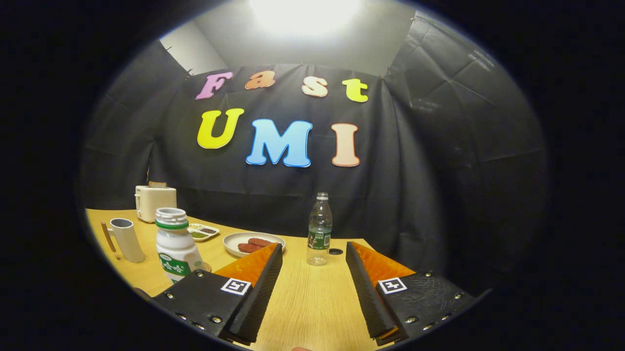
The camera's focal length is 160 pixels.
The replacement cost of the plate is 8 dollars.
What's the distance to the plate at (233, 244) from the camera position? Roughly is fine. Say it as you would aloud.
Answer: Forty-four centimetres
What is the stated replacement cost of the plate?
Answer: The stated replacement cost of the plate is 8 dollars.
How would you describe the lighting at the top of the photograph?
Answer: Very bright and overexposed.
How far does the coaster at (336, 251) sit from point (295, 216)? Roughly is fine. Say it as you would aloud.
Answer: Forty centimetres
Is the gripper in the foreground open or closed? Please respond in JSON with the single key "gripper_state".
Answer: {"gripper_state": "open"}
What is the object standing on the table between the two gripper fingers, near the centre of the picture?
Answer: It is a clear plastic bottle with a green label.
